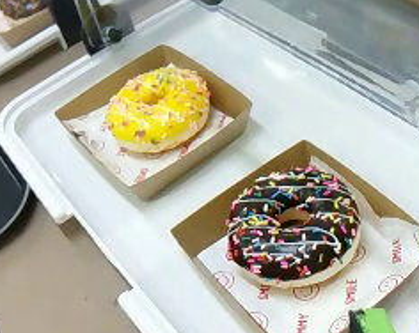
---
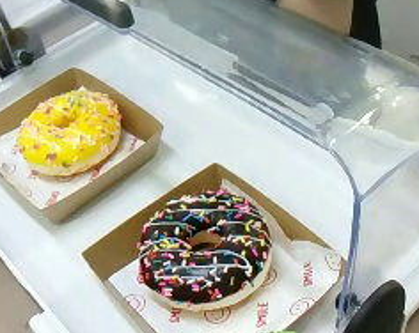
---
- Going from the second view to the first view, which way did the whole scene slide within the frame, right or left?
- Right.
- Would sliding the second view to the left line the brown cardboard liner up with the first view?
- No.
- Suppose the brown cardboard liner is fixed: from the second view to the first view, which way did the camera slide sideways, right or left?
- Left.
